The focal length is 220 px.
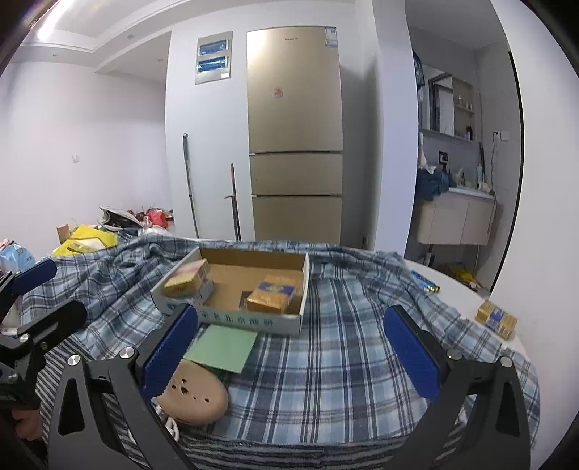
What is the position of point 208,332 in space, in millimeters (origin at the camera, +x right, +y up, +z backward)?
(-108, -122, -269)

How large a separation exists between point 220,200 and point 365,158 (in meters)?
1.220

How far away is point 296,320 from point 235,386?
115mm

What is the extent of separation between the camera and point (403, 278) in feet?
1.107

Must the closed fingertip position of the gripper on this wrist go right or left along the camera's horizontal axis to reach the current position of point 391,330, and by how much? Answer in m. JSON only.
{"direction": "right", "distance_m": 0.048}

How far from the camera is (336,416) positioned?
171 mm

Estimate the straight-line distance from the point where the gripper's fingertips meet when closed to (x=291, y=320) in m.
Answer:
0.159

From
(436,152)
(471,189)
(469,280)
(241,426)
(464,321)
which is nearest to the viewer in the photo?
(241,426)

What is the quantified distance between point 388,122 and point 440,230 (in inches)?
31.59

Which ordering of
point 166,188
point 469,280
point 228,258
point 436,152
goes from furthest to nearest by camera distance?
point 166,188 > point 469,280 > point 436,152 > point 228,258

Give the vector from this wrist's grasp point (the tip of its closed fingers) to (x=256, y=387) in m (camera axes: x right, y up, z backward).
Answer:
(-0.037, -0.127, -0.080)

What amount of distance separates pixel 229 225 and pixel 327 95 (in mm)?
1309

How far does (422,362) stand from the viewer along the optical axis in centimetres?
6.2

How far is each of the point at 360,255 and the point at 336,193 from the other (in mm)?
855

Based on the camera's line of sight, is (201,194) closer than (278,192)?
No

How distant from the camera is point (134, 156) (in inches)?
99.14

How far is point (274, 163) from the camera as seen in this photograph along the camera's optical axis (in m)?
1.184

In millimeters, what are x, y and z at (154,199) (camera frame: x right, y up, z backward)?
(-2136, 668, -3041)

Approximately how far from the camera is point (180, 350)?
0.078 m

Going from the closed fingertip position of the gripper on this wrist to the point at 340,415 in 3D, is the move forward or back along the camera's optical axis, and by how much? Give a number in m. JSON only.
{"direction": "forward", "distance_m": 0.043}

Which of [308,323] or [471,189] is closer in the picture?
[308,323]

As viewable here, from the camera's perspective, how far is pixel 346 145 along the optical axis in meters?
1.551

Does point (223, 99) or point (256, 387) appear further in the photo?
point (223, 99)

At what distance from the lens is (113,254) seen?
0.447 metres

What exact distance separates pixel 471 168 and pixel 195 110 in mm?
2479

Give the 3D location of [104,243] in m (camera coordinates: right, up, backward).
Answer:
(-0.525, -0.004, -0.473)

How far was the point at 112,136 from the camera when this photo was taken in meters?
2.021
